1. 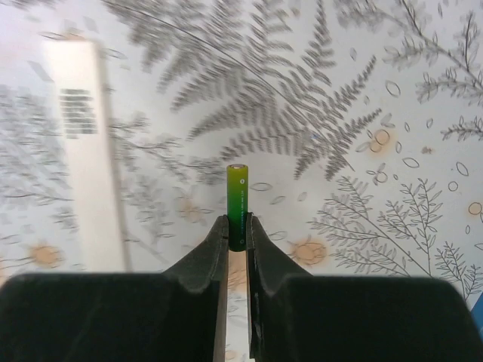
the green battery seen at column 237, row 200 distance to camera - 137 millimeters
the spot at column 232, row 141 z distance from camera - 171 millimeters
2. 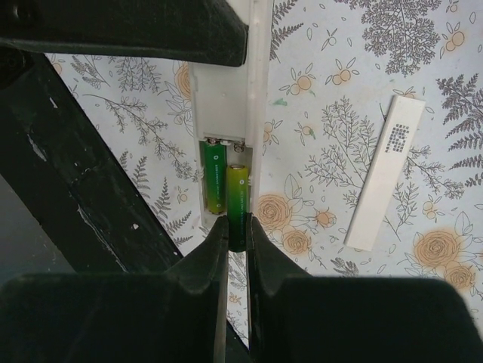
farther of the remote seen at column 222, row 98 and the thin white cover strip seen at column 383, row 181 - the thin white cover strip
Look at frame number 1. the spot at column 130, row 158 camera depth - 174 millimeters
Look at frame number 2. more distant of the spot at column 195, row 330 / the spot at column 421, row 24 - the spot at column 421, row 24
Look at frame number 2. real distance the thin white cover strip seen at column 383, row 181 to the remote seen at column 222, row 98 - 220 millimeters
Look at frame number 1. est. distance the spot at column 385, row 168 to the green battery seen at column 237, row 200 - 97 millimeters
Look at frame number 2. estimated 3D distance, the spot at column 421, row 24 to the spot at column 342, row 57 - 68 millimeters
